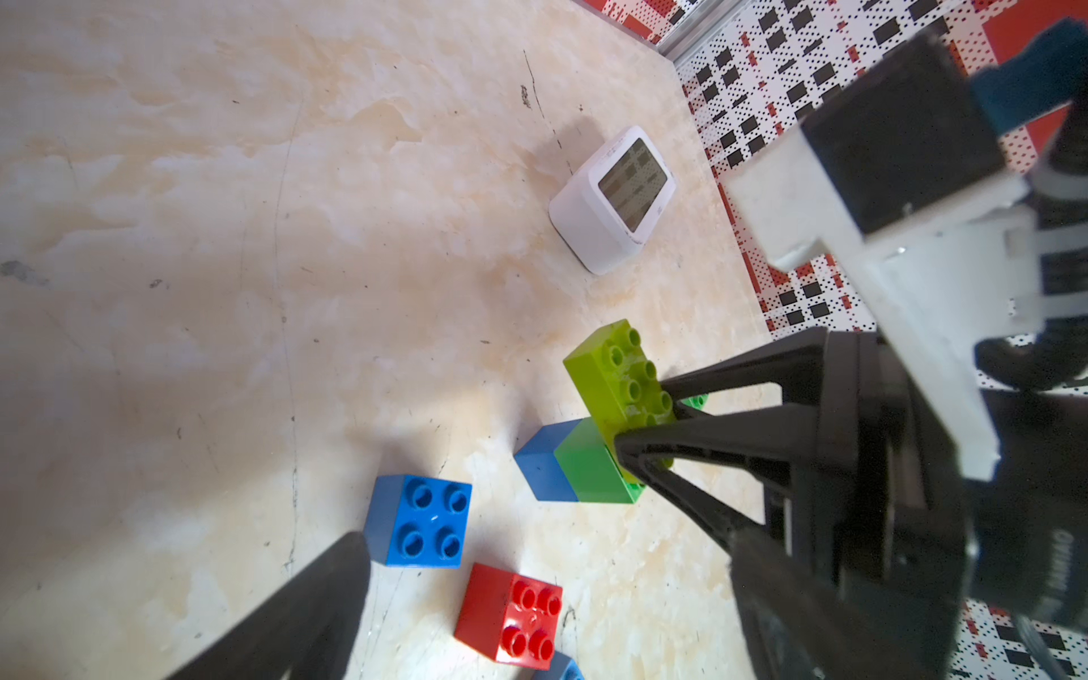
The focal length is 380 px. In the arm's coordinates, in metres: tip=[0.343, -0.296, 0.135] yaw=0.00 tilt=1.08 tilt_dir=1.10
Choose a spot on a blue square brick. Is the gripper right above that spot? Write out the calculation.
Blue square brick: pixel (420, 522)
Spot straight below the gripper: (420, 543)
Gap right in the image ≈ 0.000 m
Gap up in the image ≈ 0.007 m
Image right, in the arm's axes = (cos(yaw), sin(yaw)) = (cos(0.00), sin(0.00)) = (1.000, 0.000)
Image up, in the arm's axes = (-sin(yaw), cos(yaw)) = (0.000, 1.000)
Move = gap right × image right + gap up × image up = 0.000 × (1.000, 0.000) + 0.007 × (0.000, 1.000) = (0.000, 0.007) m
Target = tip + move = (0.343, -0.296) + (0.000, 0.007) = (0.343, -0.289) m
Distance to move = √(0.000² + 0.007²) = 0.007 m
Lined up (within 0.02 m)? 0.007 < 0.02, so yes
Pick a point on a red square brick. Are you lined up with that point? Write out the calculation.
Red square brick: pixel (509, 612)
Spot straight below the gripper: (420, 543)
Gap right in the image ≈ 0.047 m
Gap up in the image ≈ -0.027 m
Image right, in the arm's axes = (cos(yaw), sin(yaw)) = (cos(0.00), sin(0.00)) = (1.000, 0.000)
Image up, in the arm's axes = (-sin(yaw), cos(yaw)) = (0.000, 1.000)
Move = gap right × image right + gap up × image up = 0.047 × (1.000, 0.000) + (-0.027) × (0.000, 1.000) = (0.047, -0.027) m
Target = tip + move = (0.343, -0.296) + (0.047, -0.027) = (0.390, -0.323) m
Distance to move = √(0.047² + (-0.027)²) = 0.054 m
Lined up (within 0.02 m)? 0.054 ≥ 0.02, so no
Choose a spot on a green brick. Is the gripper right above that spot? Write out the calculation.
Green brick: pixel (591, 474)
Spot straight below the gripper: (420, 543)
Gap right in the image ≈ 0.080 m
Gap up in the image ≈ 0.028 m
Image right, in the arm's axes = (cos(yaw), sin(yaw)) = (cos(0.00), sin(0.00)) = (1.000, 0.000)
Image up, in the arm's axes = (-sin(yaw), cos(yaw)) = (0.000, 1.000)
Move = gap right × image right + gap up × image up = 0.080 × (1.000, 0.000) + 0.028 × (0.000, 1.000) = (0.080, 0.028) m
Target = tip + move = (0.343, -0.296) + (0.080, 0.028) = (0.423, -0.268) m
Distance to move = √(0.080² + 0.028²) = 0.085 m
Lined up (within 0.02 m)? 0.085 ≥ 0.02, so no
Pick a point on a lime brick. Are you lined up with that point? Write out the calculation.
Lime brick: pixel (615, 377)
Spot straight below the gripper: (420, 543)
Gap right in the image ≈ 0.053 m
Gap up in the image ≈ 0.059 m
Image right, in the arm's axes = (cos(yaw), sin(yaw)) = (cos(0.00), sin(0.00)) = (1.000, 0.000)
Image up, in the arm's axes = (-sin(yaw), cos(yaw)) = (0.000, 1.000)
Move = gap right × image right + gap up × image up = 0.053 × (1.000, 0.000) + 0.059 × (0.000, 1.000) = (0.053, 0.059) m
Target = tip + move = (0.343, -0.296) + (0.053, 0.059) = (0.396, -0.237) m
Distance to move = √(0.053² + 0.059²) = 0.079 m
Lined up (within 0.02 m)? 0.079 ≥ 0.02, so no
